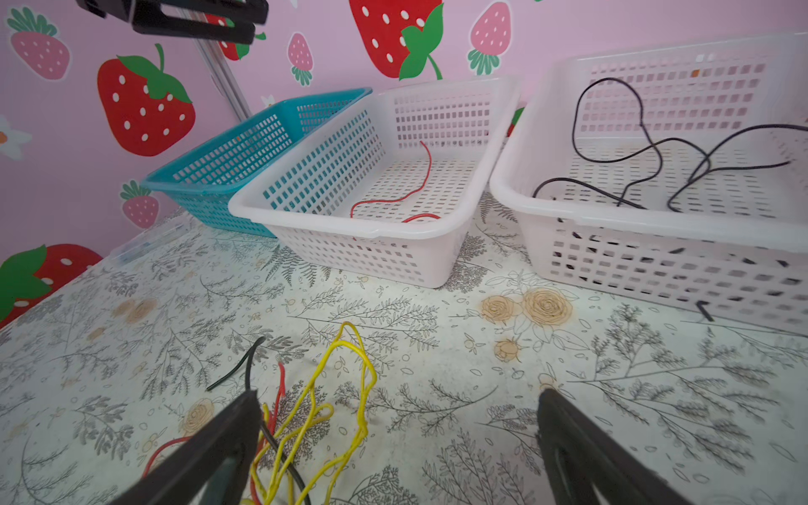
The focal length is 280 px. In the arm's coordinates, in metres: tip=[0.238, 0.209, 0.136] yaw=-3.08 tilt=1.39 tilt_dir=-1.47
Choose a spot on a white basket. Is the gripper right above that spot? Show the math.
White basket: pixel (363, 158)
Spot straight below the gripper: below the image
Gap right in the image ≈ -0.072 m
Gap up in the image ≈ 0.416 m
Image right, in the arm's axes = (cos(yaw), sin(yaw)) = (cos(-3.08), sin(-3.08)) = (-0.998, -0.062)
Image up, in the arm's axes = (-sin(yaw), cos(yaw)) = (0.062, -0.998)
Move = gap right · image right + gap up · image up = -0.072 · (-0.998, -0.062) + 0.416 · (0.062, -0.998) = (0.098, -0.411) m
New position = tip + move = (0.238, 0.209) + (0.098, -0.411) = (0.336, -0.202) m
Distance to move = √(0.098² + (-0.411)²) = 0.423 m
Lined up (within 0.02 m)? 0.423 ≥ 0.02, so no
